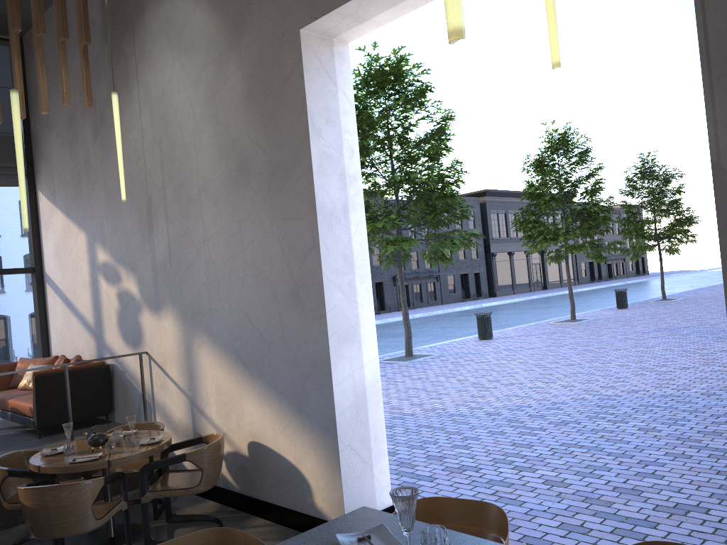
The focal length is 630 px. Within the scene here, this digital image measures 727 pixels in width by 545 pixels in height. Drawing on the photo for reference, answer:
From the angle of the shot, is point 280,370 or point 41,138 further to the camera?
point 41,138

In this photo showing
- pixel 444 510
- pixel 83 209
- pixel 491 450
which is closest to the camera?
pixel 444 510

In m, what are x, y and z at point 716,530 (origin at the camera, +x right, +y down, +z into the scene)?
(2.48, 1.81, 4.41)

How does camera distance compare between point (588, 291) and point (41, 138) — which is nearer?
point (41, 138)

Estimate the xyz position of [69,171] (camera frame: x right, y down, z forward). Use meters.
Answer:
(-3.77, -1.30, 8.09)

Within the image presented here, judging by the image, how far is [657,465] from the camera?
232 inches

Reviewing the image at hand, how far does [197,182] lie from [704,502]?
198 inches

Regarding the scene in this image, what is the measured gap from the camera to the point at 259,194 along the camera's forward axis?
5133mm

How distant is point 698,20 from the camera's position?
108 inches

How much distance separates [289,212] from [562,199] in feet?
55.8

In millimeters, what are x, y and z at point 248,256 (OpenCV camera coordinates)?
(-971, -134, 5301)

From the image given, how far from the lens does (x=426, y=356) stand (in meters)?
15.4

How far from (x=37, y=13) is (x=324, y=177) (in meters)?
4.09

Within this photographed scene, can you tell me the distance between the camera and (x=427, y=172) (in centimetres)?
1490

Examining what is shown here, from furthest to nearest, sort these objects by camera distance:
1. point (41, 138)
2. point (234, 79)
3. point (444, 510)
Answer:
point (41, 138)
point (234, 79)
point (444, 510)

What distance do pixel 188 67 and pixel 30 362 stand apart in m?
4.95

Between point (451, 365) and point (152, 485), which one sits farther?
point (451, 365)

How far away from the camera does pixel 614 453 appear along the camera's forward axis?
640 centimetres

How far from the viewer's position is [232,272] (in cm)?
549

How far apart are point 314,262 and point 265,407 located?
139 centimetres

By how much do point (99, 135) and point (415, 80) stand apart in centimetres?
924

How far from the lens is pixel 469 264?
1759 inches

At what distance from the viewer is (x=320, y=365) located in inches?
185
